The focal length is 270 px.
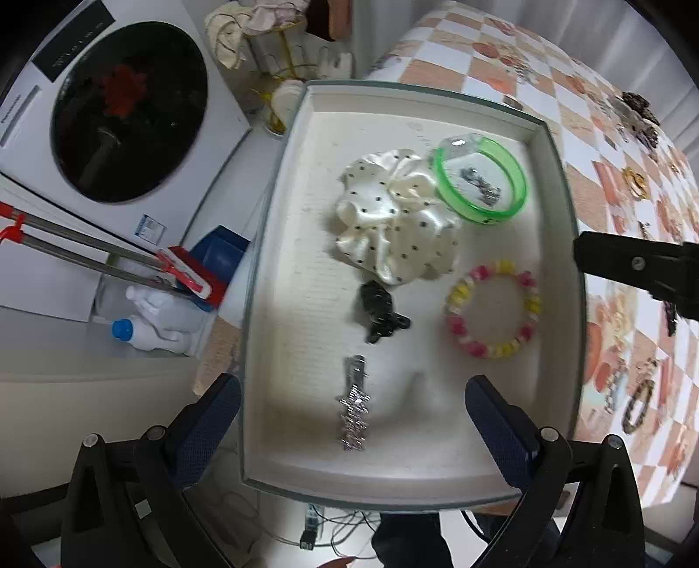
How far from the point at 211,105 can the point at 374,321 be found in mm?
879

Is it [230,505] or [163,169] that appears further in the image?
[230,505]

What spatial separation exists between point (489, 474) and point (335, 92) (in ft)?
1.043

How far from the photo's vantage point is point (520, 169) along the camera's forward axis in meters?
0.163

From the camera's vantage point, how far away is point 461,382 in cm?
15.6

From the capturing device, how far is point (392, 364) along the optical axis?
16.1 centimetres

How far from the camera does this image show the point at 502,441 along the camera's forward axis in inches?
2.75

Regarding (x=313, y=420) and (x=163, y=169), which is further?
(x=163, y=169)

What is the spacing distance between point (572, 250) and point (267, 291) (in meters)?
0.211

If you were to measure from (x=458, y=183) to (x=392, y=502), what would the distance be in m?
0.219

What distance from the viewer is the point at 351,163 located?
0.184m

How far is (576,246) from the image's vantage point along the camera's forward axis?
88mm

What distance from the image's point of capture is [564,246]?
0.151 metres

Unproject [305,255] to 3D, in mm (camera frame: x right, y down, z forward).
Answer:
(-31, -28, 175)

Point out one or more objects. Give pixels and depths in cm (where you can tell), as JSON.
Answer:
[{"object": "silver sparkly hair clip", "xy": [355, 403], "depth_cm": 15.9}, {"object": "green bangle", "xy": [480, 186]}, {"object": "washing machine", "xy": [127, 130]}, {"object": "white tray", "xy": [437, 463], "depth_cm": 15.0}, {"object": "polka-dot scrunchie", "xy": [395, 220], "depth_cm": 13.2}]

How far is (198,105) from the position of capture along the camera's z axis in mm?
545

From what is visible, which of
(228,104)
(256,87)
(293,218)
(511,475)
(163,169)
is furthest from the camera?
(256,87)

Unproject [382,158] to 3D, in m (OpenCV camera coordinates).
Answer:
(0.020, -0.095, 0.165)
